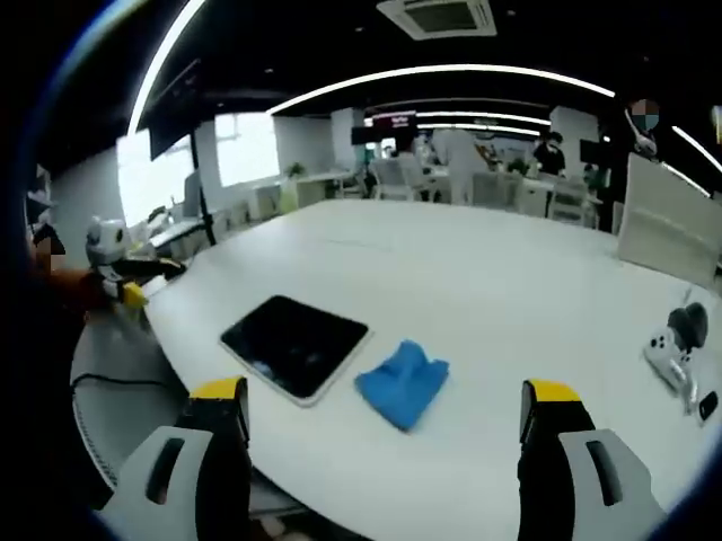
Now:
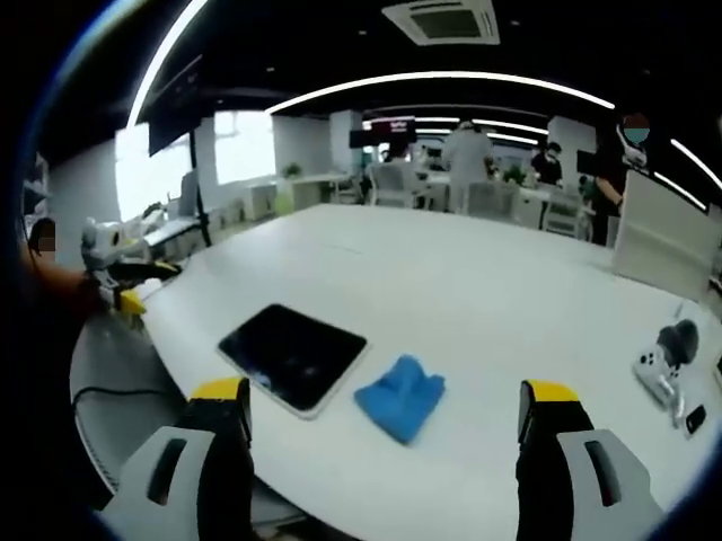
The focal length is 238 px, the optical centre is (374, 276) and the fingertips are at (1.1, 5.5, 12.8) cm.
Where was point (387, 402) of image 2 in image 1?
[387, 389]
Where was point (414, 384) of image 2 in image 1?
[415, 369]
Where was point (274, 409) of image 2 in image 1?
[274, 398]
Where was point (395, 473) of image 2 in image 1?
[394, 463]
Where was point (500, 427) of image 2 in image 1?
[504, 414]
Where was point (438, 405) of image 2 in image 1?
[440, 390]
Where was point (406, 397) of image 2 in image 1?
[407, 383]
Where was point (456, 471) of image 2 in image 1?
[459, 461]
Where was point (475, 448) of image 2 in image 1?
[479, 435]
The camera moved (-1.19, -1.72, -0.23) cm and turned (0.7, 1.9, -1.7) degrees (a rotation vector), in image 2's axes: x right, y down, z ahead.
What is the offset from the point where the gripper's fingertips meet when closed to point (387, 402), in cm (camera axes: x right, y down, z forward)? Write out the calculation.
In image 1: (387, 389)
Lens distortion: small
Without the rotation = (387, 389) rotated by (-0.7, -1.9, 1.7) degrees = (376, 393)
Shift in x = 376 - 387 = -11 px
Pixels from centre = 376 - 374 = 2 px
Depth = (focal length * move right - pixels from centre * move ahead) / shift = (238 * (-1.19) - 2 * (-0.23)) / (-11) = (-283.22 - (-0.46)) / (-11) = -282.76 / (-11) = 25.7 cm
Right of the camera ≈ 1.6 cm
Down from the camera ≈ 15.2 cm
From the fingertips = (right, down, depth) - fingertips = (1.6, 15.2, 25.7) - (1.1, 5.5, 12.8) = (0.5, 9.7, 12.9) cm
Would the fingertips close on that exact spot? no
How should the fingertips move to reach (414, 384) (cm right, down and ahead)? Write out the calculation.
In image 1: (415, 369)
Lens distortion: too large to triangulate
Depth by eye ≈ 27.0 cm
Right of the camera ≈ 4.9 cm
Down from the camera ≈ 13.3 cm
From the fingertips = (right, down, depth) - fingertips = (4.9, 13.3, 27.0) - (1.1, 5.5, 12.8) = (3.8, 7.8, 14.2) cm
Would the fingertips close on that exact spot? no
